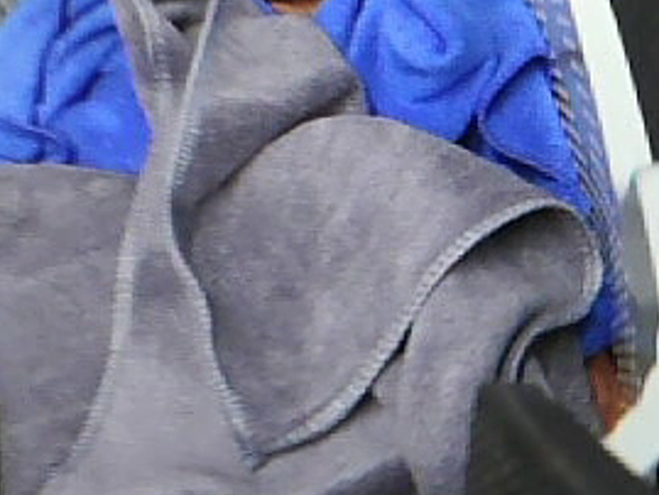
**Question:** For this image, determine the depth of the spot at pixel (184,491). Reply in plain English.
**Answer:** Close to 0.359 meters.

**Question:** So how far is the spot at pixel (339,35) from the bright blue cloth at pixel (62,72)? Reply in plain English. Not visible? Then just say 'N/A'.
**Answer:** About 0.121 meters apart.

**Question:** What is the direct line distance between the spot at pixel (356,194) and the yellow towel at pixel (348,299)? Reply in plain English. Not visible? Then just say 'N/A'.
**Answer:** N/A

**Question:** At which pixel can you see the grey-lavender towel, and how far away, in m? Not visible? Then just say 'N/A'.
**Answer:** (282,317), 0.389 meters

